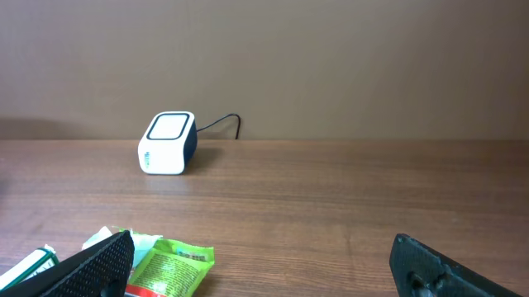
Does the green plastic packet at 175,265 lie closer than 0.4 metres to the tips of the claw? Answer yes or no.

Yes.

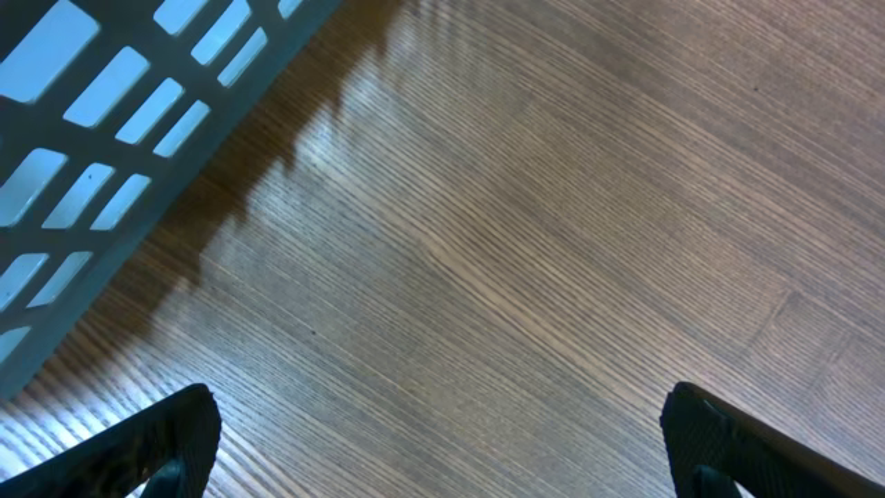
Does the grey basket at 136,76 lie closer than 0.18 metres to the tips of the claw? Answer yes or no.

Yes.

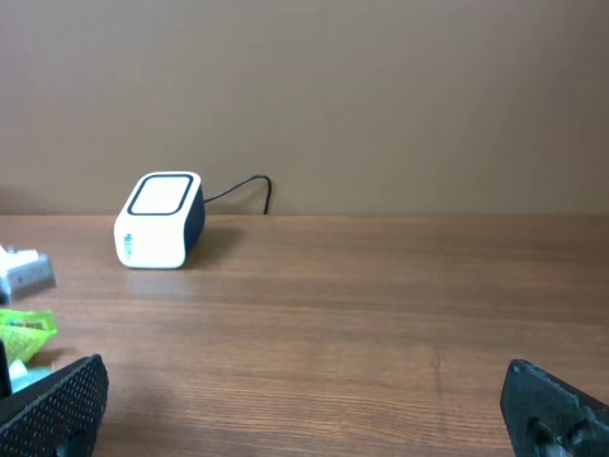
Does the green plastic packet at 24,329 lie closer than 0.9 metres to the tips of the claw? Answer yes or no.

Yes.

